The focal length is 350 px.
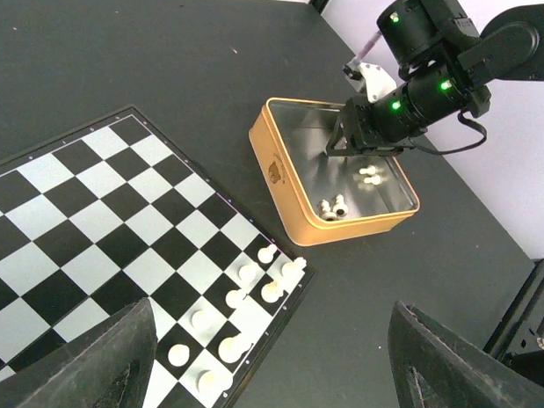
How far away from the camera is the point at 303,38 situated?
679mm

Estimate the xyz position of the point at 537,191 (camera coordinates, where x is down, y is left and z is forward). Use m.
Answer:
(-0.023, -0.481, 0.618)

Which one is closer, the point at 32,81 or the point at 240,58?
the point at 32,81

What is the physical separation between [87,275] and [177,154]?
0.521 ft

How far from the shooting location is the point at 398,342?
88mm

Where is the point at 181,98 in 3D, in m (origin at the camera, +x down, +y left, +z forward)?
(-0.136, 0.117, 0.445)

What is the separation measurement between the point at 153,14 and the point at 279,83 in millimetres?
216

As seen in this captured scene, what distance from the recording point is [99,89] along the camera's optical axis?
39.6 centimetres

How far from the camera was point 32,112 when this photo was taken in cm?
34.4

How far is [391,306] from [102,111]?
405 mm

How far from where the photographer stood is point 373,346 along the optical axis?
373 millimetres

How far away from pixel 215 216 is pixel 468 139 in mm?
562

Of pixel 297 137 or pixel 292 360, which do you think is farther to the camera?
pixel 297 137

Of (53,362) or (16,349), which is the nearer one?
(53,362)

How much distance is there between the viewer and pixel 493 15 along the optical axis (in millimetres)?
590

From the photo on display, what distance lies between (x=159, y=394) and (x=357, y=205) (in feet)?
1.09

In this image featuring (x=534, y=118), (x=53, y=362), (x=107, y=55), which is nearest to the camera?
(x=53, y=362)

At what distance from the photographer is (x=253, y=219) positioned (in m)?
0.37

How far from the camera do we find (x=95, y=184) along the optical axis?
1.038 feet

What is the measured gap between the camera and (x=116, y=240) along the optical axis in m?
0.30

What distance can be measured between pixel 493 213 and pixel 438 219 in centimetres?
21.6

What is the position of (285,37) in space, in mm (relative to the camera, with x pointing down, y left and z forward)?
(-316, -25, 650)

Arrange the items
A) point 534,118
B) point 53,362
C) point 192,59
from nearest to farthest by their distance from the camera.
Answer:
point 53,362, point 192,59, point 534,118
